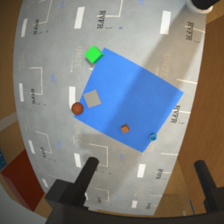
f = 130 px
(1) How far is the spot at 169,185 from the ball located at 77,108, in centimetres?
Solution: I'd say 189.8 cm.
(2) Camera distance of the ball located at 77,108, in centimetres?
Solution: About 42.6 cm.
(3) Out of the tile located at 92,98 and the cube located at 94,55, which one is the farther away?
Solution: The tile sits farther back.
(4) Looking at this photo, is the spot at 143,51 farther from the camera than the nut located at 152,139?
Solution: No.
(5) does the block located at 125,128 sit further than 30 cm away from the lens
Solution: Yes.
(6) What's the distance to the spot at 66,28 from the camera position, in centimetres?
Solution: It's 38.6 cm away.
